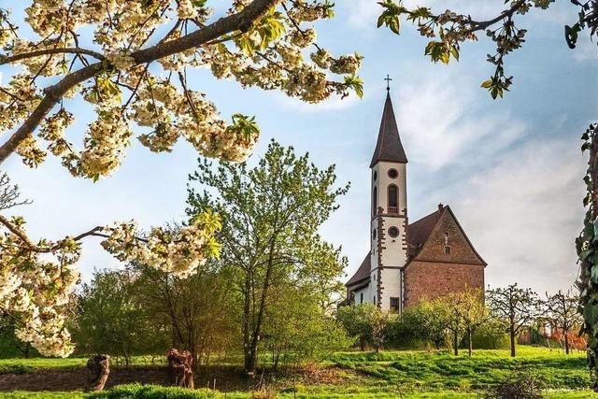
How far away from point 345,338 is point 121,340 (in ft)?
28.5

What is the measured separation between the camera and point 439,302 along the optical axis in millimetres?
40844

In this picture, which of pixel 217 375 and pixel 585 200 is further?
pixel 217 375

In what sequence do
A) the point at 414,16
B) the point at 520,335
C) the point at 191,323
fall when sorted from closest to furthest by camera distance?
1. the point at 414,16
2. the point at 191,323
3. the point at 520,335

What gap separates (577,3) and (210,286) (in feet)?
62.9

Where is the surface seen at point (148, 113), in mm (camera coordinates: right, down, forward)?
(-1480, -843, 5910)

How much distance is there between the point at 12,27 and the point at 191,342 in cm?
1700

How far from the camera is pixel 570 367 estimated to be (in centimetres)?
2286

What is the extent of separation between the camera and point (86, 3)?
617cm

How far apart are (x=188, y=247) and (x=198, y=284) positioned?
17168 millimetres

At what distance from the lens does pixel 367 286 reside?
53531 millimetres

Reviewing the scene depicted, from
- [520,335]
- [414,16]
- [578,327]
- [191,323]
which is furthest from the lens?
[520,335]

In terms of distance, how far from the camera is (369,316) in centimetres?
4044

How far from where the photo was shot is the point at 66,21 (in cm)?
649

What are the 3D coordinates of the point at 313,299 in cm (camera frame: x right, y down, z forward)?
(55, 379, 2284)

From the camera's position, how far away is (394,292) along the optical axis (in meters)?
48.5

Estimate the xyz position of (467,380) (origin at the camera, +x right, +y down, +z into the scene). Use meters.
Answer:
(5.56, 5.98, 19.88)

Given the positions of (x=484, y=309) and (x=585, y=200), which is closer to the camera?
(x=585, y=200)

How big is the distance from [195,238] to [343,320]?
1455 inches

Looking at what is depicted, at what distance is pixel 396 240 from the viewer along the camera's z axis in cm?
5072

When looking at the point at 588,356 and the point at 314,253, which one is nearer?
the point at 588,356

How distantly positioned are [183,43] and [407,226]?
162ft

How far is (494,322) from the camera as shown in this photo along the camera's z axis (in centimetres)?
3512
